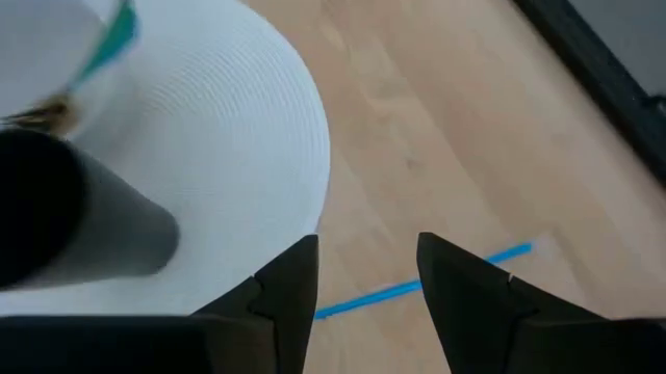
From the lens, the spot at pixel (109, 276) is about 0.20m away.
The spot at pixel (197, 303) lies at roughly 0.26m from the camera.
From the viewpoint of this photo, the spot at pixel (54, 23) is 0.26m away.
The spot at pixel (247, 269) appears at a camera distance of 0.27m.
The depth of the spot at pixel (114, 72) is 0.31m.
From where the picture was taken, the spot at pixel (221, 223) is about 0.28m away.
